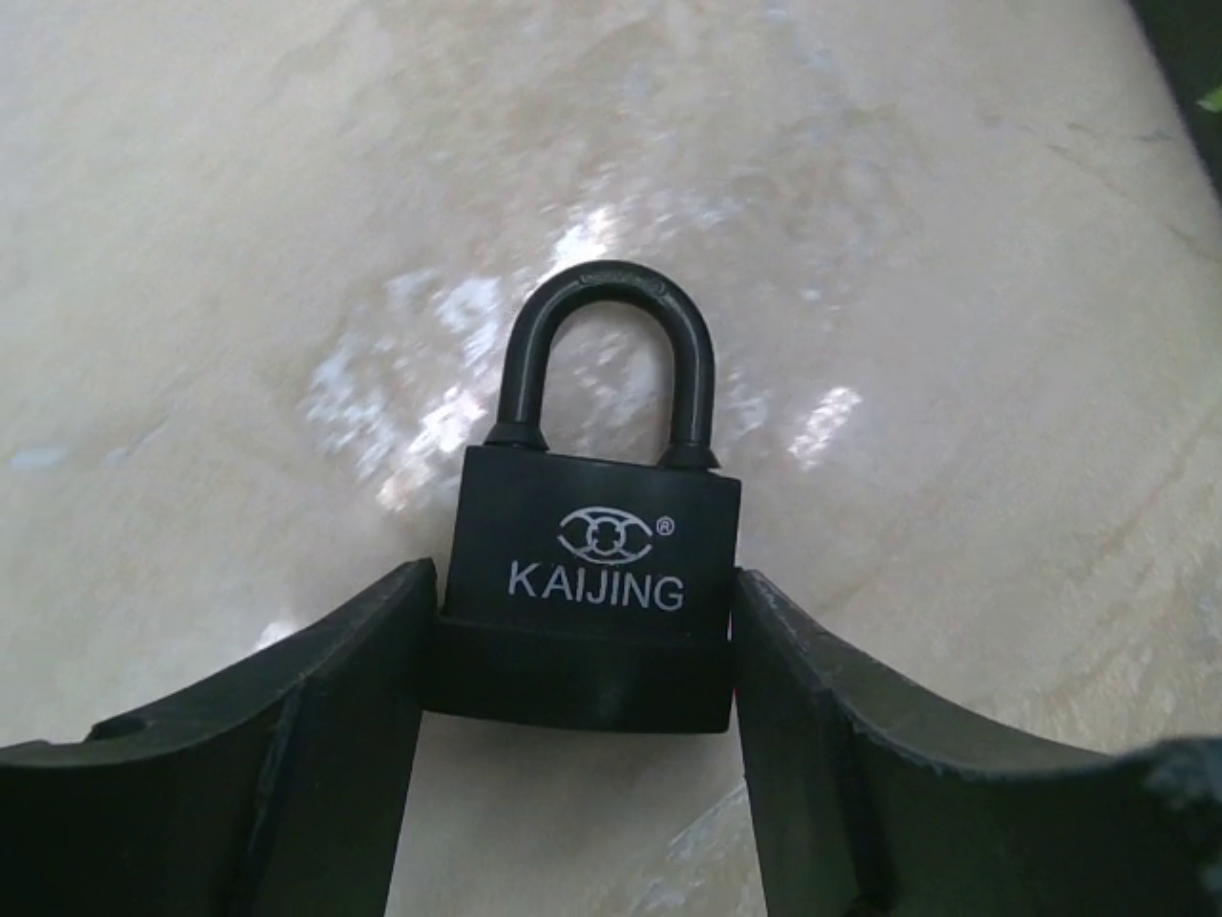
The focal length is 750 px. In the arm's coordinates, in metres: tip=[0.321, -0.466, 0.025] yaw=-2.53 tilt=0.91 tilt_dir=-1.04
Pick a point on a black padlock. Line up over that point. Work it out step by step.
Black padlock: pixel (596, 575)
Spot straight below the gripper: (582, 587)
Gap right in the picture ≈ 0.001 m
Gap up in the picture ≈ 0.004 m
Picture right, in the arm's axes = (cos(yaw), sin(yaw)) = (cos(-2.53), sin(-2.53)) = (-0.819, -0.574)
Picture up, in the arm's axes = (-sin(yaw), cos(yaw)) = (0.574, -0.819)
Move = gap right × picture right + gap up × picture up = 0.001 × (-0.819, -0.574) + 0.004 × (0.574, -0.819) = (0.001, -0.004) m
Goal = tip + move = (0.321, -0.466) + (0.001, -0.004) = (0.322, -0.470) m
Length of the move = √(0.001² + (-0.004)²) = 0.004 m
Already lined up (within 0.02 m)? 0.004 < 0.02, so yes
